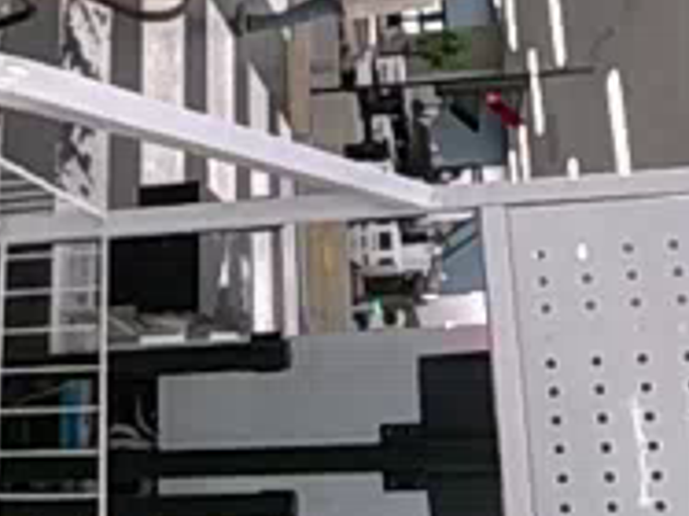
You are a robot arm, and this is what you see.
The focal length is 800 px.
Does the gap between the lens and the spot at (477, 477) exceed 1 m? Answer yes or no. Answer: Yes
depth check: the spot at (381, 359) vs the spot at (683, 300), which is farther Answer: The spot at (381, 359)
camera to the spot at (683, 388) distance pls
[m] Answer: 0.459 m
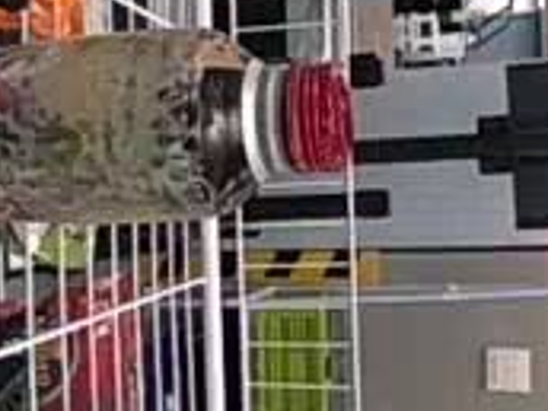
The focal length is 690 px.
Does the gap between the lens and the spot at (218, 180) exceed 0.093 m? Answer yes or no. Answer: Yes
depth check: the spot at (447, 7) vs the spot at (434, 387), which is farther Answer: The spot at (447, 7)
camera to the spot at (447, 49) distance pls
[m] Answer: 8.215 m
